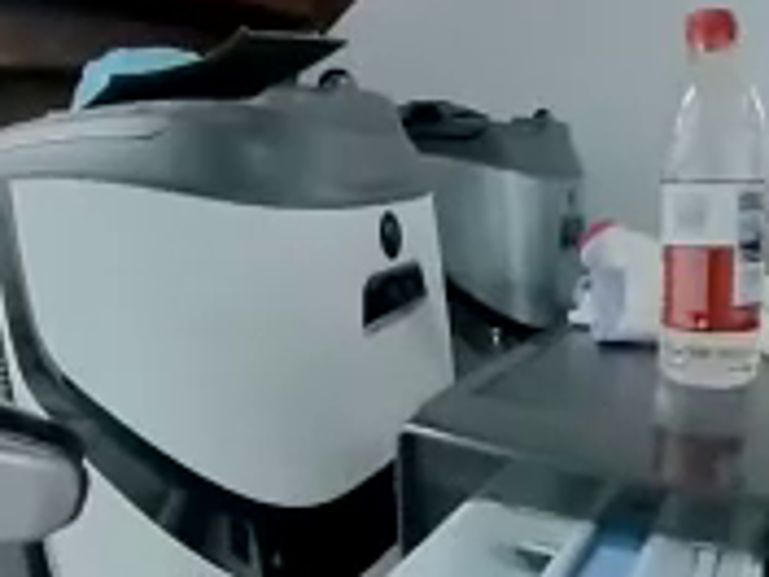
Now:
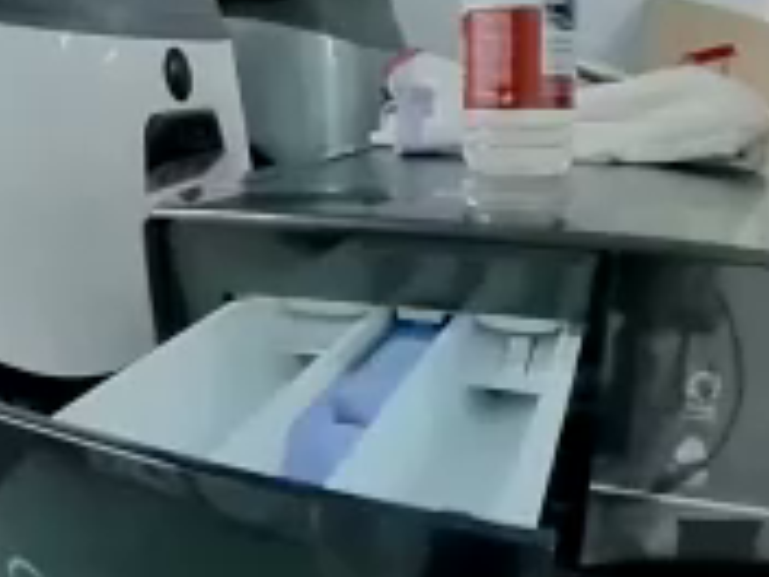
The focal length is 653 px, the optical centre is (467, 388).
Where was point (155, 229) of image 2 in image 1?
[404, 445]
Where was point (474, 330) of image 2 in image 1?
[669, 545]
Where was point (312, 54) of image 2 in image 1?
[497, 187]
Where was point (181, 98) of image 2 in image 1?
[393, 256]
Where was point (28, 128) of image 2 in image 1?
[266, 293]
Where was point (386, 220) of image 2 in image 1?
[595, 453]
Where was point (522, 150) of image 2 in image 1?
[713, 365]
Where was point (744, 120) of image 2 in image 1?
out of view
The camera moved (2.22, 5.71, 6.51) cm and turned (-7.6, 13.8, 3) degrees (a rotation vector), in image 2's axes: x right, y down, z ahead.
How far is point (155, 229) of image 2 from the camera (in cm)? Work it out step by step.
In image 1: (404, 445)
Lens distortion: too large to triangulate
Estimated depth ≈ 27.1 cm
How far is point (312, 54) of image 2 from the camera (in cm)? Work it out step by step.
In image 1: (497, 187)
Lens distortion: too large to triangulate
Estimated depth ≈ 107.1 cm
